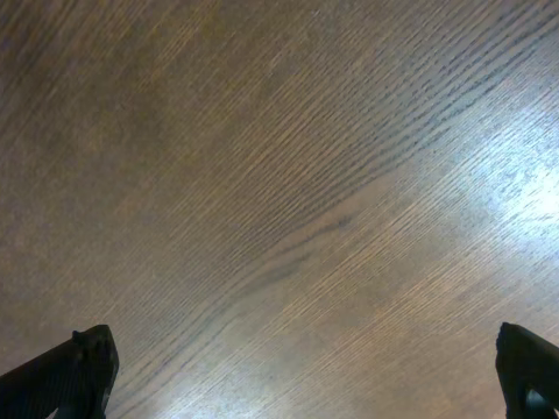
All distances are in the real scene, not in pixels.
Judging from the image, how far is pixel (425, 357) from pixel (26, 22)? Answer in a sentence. My estimate is 32.1 centimetres.
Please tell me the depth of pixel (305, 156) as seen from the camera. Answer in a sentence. It's 21.7 centimetres away.
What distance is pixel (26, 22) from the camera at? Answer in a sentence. That's 19.5 centimetres.
